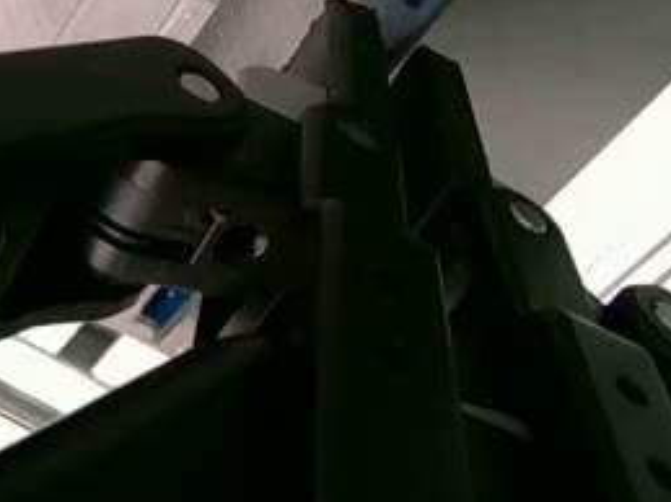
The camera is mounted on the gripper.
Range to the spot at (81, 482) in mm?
Approx. 71 millimetres.
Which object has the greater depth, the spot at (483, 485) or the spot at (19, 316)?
The spot at (19, 316).
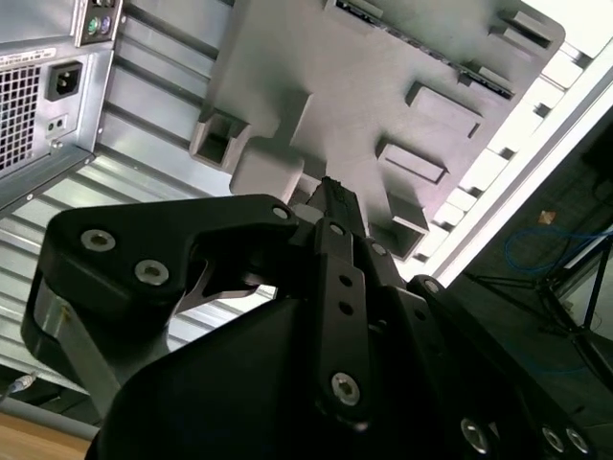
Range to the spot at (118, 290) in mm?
Approx. 69 millimetres.
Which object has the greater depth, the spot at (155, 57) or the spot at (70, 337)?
The spot at (155, 57).
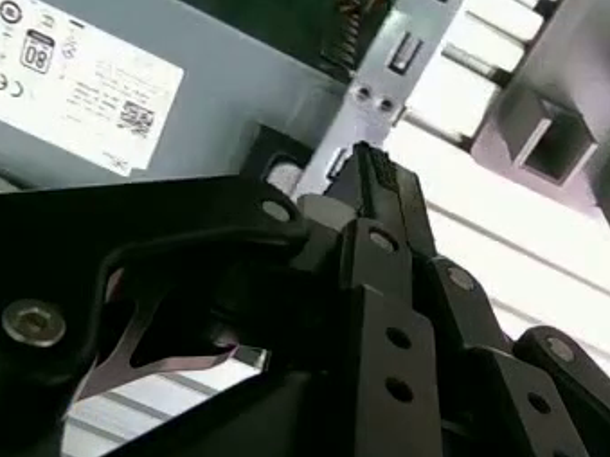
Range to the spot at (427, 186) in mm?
Approx. 397 millimetres.
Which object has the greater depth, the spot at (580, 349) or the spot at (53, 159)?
The spot at (53, 159).
